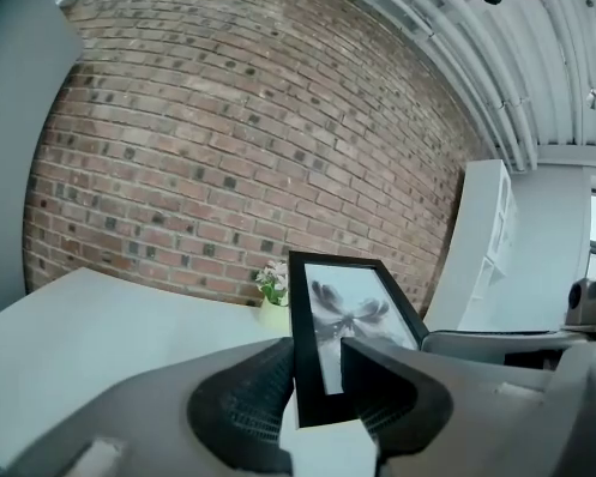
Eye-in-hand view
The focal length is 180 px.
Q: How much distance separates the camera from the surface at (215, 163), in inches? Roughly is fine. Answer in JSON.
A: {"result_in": 21}
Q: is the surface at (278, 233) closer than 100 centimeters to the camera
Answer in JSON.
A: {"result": true}
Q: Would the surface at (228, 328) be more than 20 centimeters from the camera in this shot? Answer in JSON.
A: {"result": true}
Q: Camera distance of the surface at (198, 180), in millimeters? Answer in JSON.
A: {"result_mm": 537}
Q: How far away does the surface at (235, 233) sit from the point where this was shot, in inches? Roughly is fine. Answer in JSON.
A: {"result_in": 24}
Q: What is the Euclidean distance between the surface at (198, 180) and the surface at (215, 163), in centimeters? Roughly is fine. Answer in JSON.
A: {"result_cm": 7}
